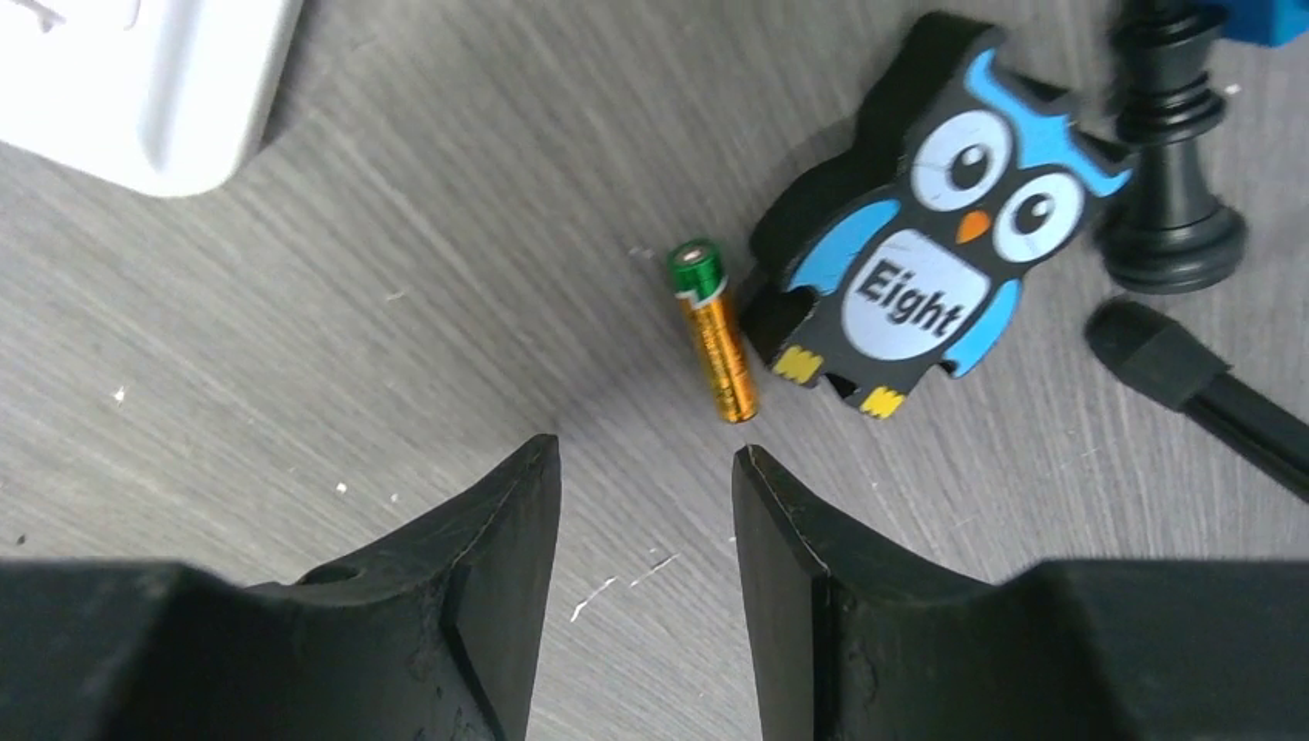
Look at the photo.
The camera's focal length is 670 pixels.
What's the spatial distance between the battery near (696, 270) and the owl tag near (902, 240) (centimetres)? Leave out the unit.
3.8
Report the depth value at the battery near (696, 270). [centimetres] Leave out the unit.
12.8
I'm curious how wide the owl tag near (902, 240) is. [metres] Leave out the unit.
0.067
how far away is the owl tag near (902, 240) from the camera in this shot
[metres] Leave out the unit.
0.121
